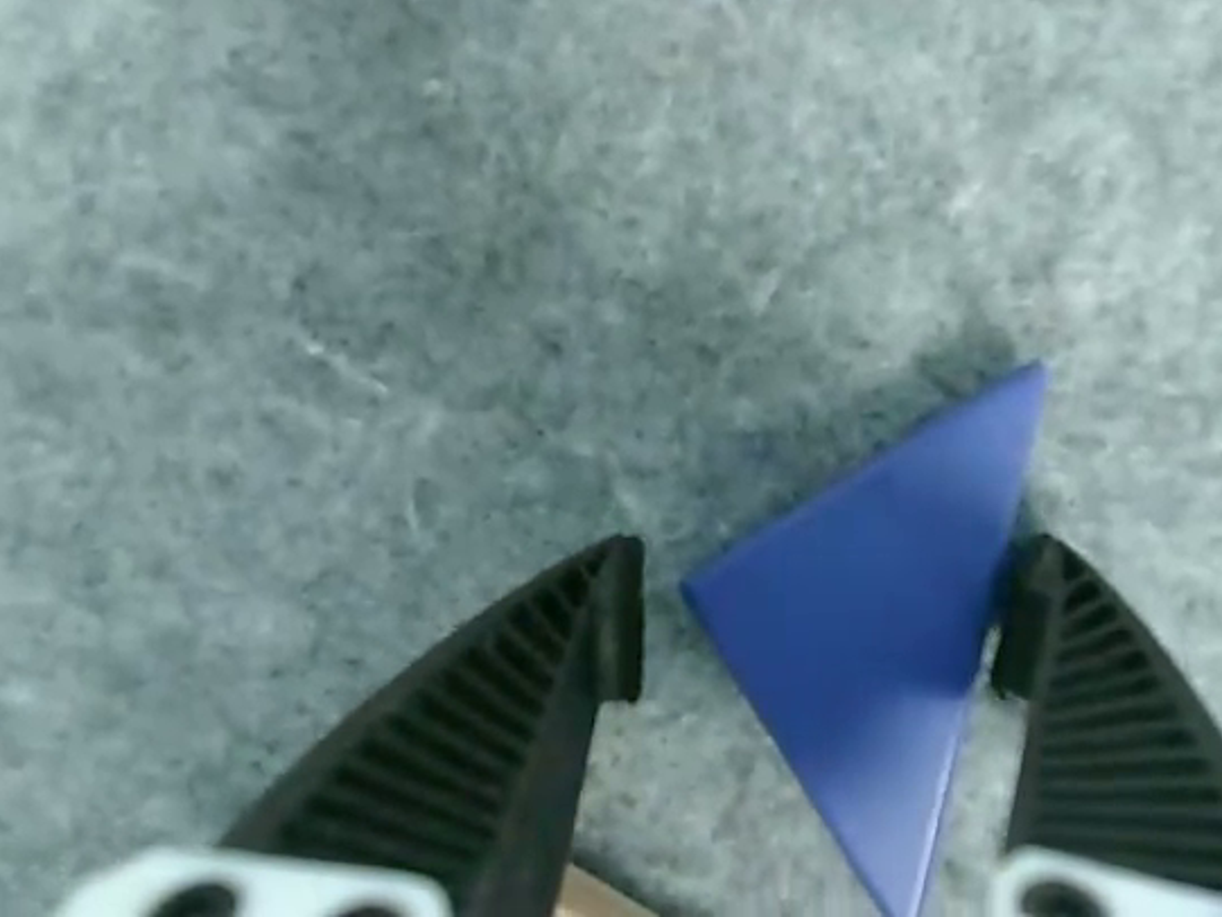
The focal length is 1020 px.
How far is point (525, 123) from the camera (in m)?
0.124
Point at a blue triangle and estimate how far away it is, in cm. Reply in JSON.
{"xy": [845, 617], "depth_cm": 11.2}
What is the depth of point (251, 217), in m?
0.127
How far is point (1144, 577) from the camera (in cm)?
11.7
